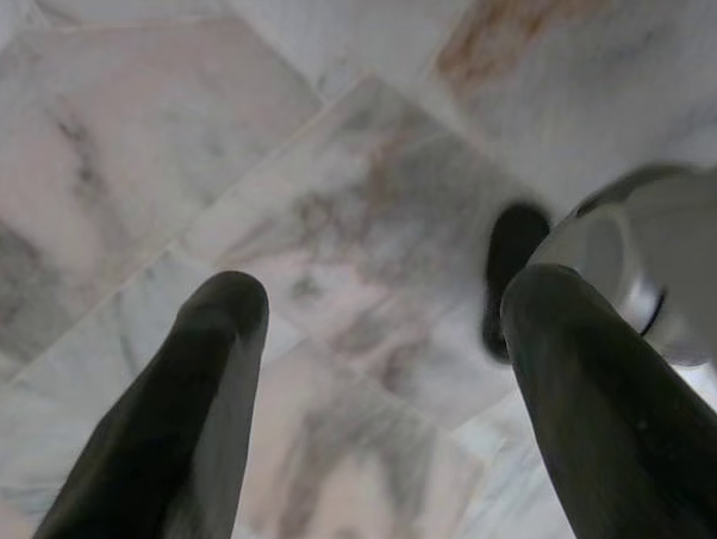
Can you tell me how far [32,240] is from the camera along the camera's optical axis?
630 millimetres

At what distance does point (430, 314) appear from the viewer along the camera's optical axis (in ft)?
1.965

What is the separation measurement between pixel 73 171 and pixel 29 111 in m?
0.098

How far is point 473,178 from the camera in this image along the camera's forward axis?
0.561m

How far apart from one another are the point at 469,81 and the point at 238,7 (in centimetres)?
28.1

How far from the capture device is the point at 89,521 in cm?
7.0

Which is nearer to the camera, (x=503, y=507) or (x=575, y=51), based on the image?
(x=575, y=51)

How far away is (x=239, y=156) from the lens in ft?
1.921

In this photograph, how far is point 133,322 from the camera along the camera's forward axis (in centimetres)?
63.5

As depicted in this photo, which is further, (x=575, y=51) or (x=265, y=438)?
(x=265, y=438)

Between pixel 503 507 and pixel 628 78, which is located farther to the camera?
pixel 503 507

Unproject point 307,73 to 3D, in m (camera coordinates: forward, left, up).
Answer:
(0.558, 0.059, 0.231)

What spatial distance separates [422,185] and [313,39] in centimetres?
21.0

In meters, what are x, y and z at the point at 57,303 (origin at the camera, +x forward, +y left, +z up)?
(0.642, 0.416, -0.047)

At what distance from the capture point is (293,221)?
23.33 inches

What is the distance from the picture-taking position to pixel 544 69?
52.8 cm

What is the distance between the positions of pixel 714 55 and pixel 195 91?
1.899ft

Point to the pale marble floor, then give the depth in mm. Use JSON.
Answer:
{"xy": [326, 192], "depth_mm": 584}
